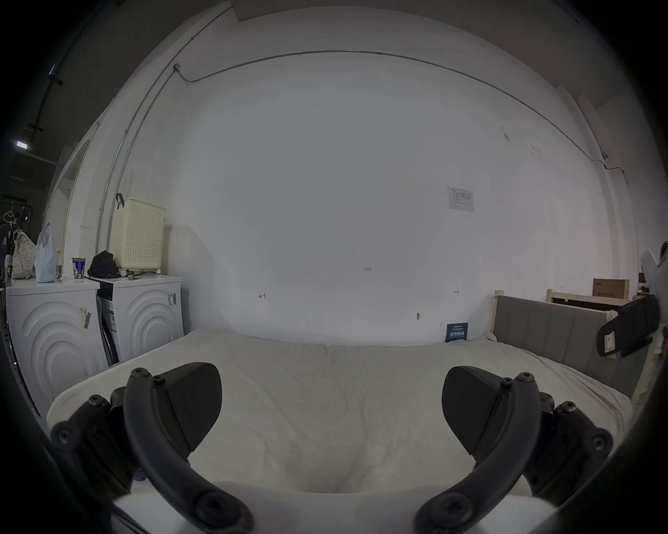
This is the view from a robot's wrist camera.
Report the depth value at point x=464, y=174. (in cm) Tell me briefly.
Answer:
Roughly 114.6 cm from the viewpoint.
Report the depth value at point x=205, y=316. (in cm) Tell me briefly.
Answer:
Roughly 119.7 cm from the viewpoint.
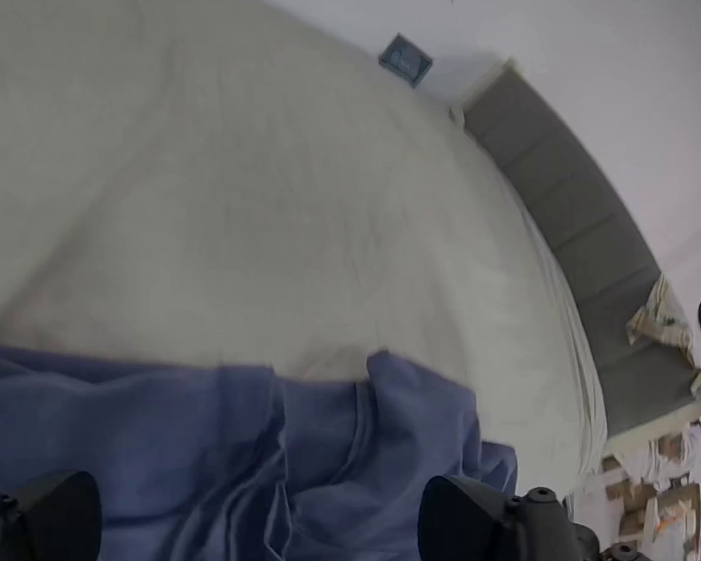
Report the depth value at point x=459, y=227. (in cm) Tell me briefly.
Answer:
Roughly 57.7 cm from the viewpoint.
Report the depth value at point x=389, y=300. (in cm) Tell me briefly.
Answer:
Roughly 35.4 cm from the viewpoint.
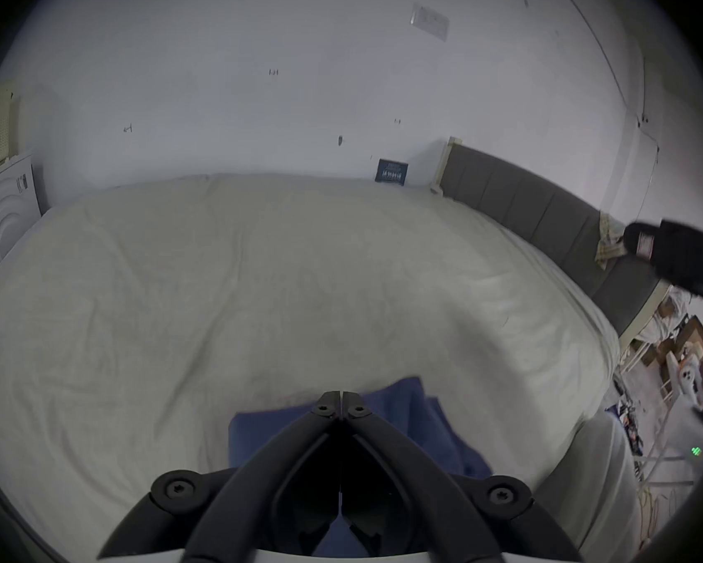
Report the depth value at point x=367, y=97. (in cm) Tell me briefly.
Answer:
Roughly 87.2 cm from the viewpoint.
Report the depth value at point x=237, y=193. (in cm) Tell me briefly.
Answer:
Roughly 63.4 cm from the viewpoint.
